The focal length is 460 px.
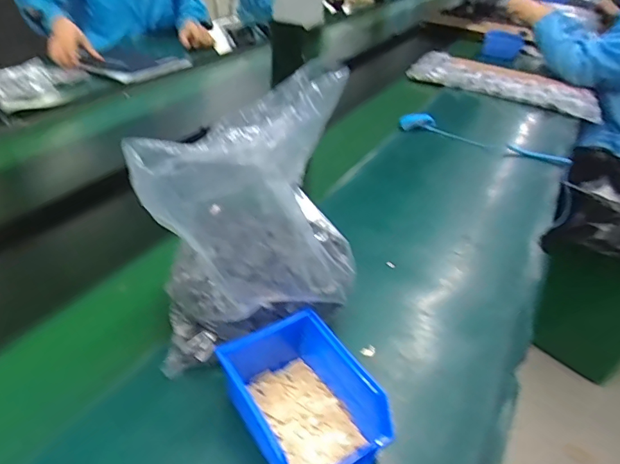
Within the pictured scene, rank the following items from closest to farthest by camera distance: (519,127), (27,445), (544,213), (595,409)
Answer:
(27,445), (544,213), (519,127), (595,409)

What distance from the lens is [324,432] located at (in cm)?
42.8

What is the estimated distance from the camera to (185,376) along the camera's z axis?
457 mm

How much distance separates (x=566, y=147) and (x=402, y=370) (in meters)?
0.957

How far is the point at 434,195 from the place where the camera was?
2.790 feet

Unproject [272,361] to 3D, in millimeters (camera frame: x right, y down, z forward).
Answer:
(-40, 137, 482)

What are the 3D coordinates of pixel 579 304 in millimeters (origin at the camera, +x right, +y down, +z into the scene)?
(744, 201, 1256)

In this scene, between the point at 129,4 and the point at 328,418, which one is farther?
the point at 129,4

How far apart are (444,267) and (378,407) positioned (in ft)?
0.973

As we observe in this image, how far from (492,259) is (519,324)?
0.138m

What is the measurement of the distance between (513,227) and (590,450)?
83.5 cm

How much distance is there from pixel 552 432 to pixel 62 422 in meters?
1.245

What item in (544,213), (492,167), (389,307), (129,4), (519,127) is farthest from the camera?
(129,4)

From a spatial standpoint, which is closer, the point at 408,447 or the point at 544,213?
the point at 408,447

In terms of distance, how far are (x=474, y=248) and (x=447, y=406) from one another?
0.943 feet

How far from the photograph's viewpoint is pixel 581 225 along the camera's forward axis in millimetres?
1104

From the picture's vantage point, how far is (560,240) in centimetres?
110.0

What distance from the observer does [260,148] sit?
428 millimetres

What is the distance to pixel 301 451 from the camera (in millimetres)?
412

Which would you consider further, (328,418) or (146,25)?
(146,25)

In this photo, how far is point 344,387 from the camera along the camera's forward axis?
436 millimetres

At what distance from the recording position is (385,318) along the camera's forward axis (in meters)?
0.562

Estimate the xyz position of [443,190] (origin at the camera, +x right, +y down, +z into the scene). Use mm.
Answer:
(258, -81, 879)
